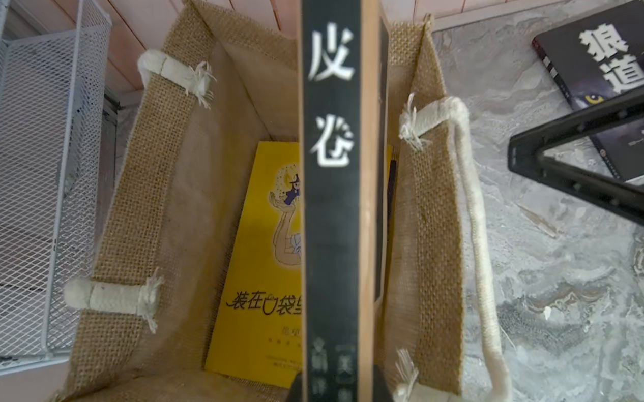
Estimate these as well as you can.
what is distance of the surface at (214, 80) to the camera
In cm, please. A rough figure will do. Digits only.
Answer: 25
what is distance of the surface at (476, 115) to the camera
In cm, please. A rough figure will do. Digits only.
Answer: 43
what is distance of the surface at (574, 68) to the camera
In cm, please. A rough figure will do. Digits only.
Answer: 41
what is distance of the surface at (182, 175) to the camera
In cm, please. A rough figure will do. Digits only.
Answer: 23
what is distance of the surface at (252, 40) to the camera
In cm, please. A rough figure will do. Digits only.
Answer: 25
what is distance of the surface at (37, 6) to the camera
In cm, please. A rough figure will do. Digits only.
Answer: 37
